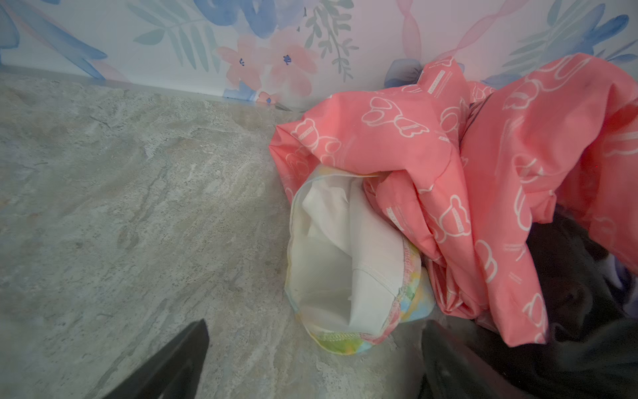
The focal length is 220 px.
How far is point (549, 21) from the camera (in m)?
0.345
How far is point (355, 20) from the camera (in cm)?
30.8
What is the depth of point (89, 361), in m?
0.170
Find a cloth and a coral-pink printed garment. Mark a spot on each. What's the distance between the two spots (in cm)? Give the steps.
Cloth: at (357, 283), depth: about 18.3 cm
Coral-pink printed garment: at (481, 167), depth: about 18.3 cm
Offset across the image: about 13.6 cm
Depth offset = 18.3 - 18.3 = 0.0 cm
Total distance = sqrt(offset across the image^2 + depth offset^2) = sqrt(13.6^2 + 0.0^2) = 13.6 cm
